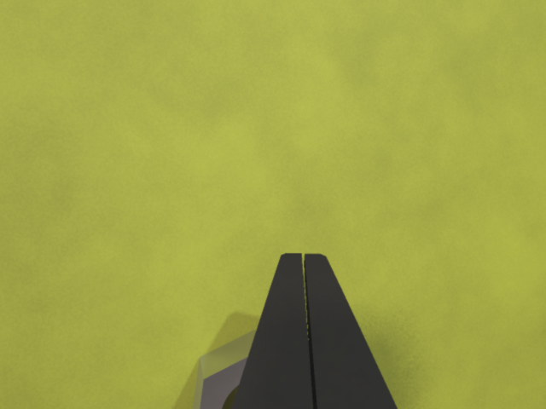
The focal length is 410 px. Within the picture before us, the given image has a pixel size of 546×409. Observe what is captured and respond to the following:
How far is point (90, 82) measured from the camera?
0.460 ft

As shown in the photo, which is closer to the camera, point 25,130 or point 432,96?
point 25,130

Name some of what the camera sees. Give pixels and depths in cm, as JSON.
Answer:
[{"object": "nut", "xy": [221, 372], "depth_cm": 12.9}]

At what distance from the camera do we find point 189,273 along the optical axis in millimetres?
147

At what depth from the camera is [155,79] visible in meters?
0.145

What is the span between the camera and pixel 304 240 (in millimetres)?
158

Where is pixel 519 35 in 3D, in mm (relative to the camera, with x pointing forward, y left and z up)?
(183, -111, 76)

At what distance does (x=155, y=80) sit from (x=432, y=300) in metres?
0.140

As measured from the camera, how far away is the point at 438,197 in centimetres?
17.2

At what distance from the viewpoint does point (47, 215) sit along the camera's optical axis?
0.136 m

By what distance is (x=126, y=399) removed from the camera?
14.1 centimetres

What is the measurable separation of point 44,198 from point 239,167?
6.7 centimetres

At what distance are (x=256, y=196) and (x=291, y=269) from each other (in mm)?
40

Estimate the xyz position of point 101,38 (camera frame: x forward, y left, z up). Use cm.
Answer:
(14.1, 5.9, 5.8)

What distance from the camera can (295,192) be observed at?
15.7 cm

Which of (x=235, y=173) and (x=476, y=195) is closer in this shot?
(x=235, y=173)

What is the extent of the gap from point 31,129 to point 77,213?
0.031m

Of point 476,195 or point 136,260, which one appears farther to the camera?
point 476,195
